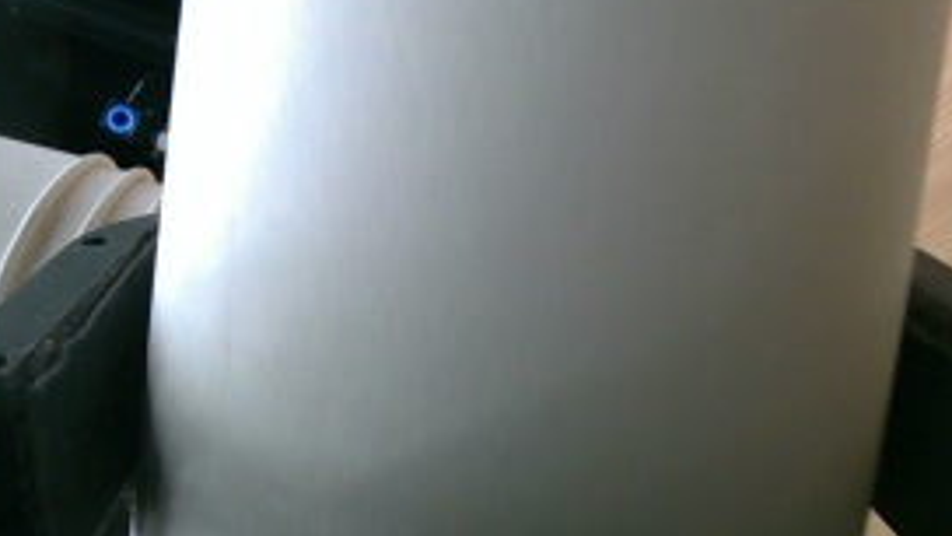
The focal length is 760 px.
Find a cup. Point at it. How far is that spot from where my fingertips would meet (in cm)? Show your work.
Where the fingertips would meet: pixel (471, 247), depth ~ 11.2 cm
Cup: pixel (547, 134), depth ~ 5.3 cm
Ahead = object depth - fingertip depth = 5.3 - 11.2 = -5.9 cm
Right of the fingertips ~ 0.1 cm
Down from the fingertips ~ -1.1 cm
Total distance = sqrt(ahead**2 + right**2 + down**2) = sqrt((-5.9)**2 + 0.1**2 + (-1.1)**2) = 6.0 cm
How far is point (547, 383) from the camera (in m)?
0.06
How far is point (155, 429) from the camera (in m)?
0.07
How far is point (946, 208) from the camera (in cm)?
20.8
